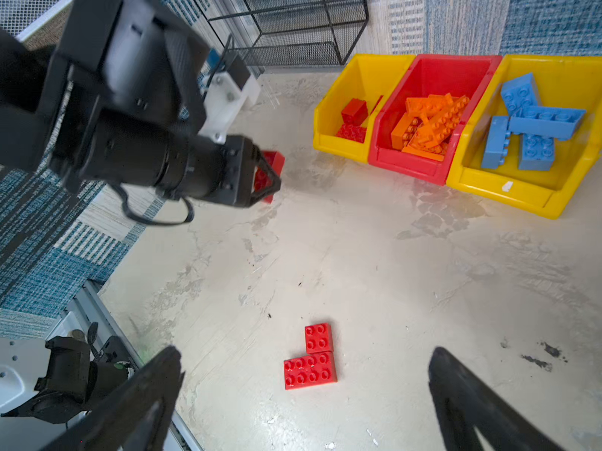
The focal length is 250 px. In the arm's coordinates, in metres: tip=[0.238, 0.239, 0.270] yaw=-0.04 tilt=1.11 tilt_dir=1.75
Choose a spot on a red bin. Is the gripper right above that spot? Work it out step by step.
Red bin: at (409, 164)
Spot straight below the gripper: (388, 392)
Offset right in the image ≈ 0.084 m
Offset up in the image ≈ 0.265 m
Image right, in the arm's axes = (cos(yaw), sin(yaw)) = (cos(-0.04), sin(-0.04)) = (0.999, -0.040)
Image up, in the arm's axes = (-sin(yaw), cos(yaw)) = (0.040, 0.999)
Move = offset right × image right + offset up × image up = 0.084 × (0.999, -0.040) + 0.265 × (0.040, 0.999) = (0.095, 0.261) m
New position = tip + move = (0.238, 0.239) + (0.095, 0.261) = (0.333, 0.500) m
Length of the move = √(0.095² + 0.261²) = 0.278 m
Lined up (within 0.02 m)? 0.278 ≥ 0.02, so no
